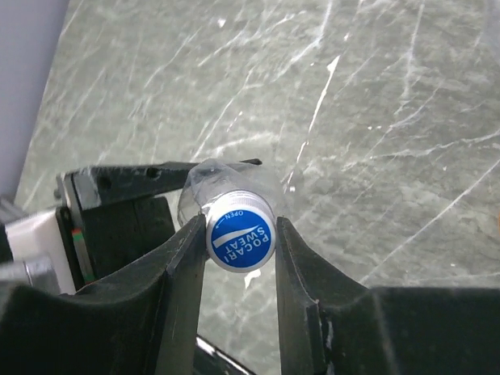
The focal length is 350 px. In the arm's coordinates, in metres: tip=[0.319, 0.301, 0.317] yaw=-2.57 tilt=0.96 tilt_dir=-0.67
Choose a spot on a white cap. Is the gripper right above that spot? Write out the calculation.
White cap: pixel (241, 217)
Going straight down, the gripper lands at: (359, 198)
Error right in the image ≈ 0.010 m (measured parallel to the ground, though from here the point appears left of the landing spot)
Error up in the image ≈ 0.004 m
Image right, in the arm's axes = (cos(yaw), sin(yaw)) = (cos(-2.57), sin(-2.57)) = (-0.841, -0.541)
Image up, in the arm's axes = (-sin(yaw), cos(yaw)) = (0.541, -0.841)
Move = error right × image right + error up × image up = 0.010 × (-0.841, -0.541) + 0.004 × (0.541, -0.841) = (-0.006, -0.009) m
Goal = tip + move = (0.319, 0.301) + (-0.006, -0.009) = (0.313, 0.292) m
Distance to move = √((-0.006)² + (-0.009)²) = 0.011 m
Lined up (within 0.02 m)? 0.011 < 0.02, so yes
